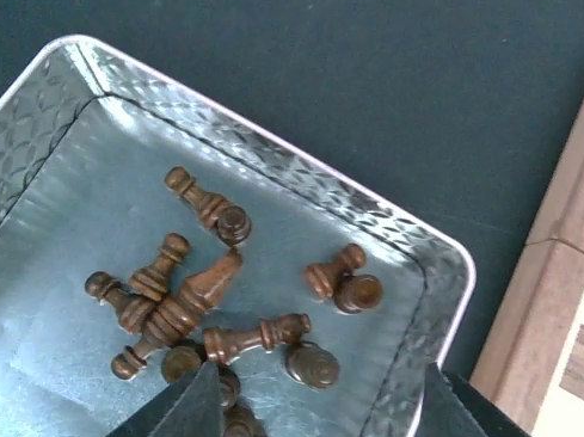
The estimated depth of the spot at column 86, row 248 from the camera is 0.196 m.
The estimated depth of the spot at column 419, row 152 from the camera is 0.228 m.
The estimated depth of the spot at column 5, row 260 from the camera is 0.190 m.
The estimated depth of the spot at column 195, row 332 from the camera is 0.194 m.
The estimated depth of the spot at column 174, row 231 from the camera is 0.202 m.
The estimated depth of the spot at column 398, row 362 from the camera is 0.194 m.
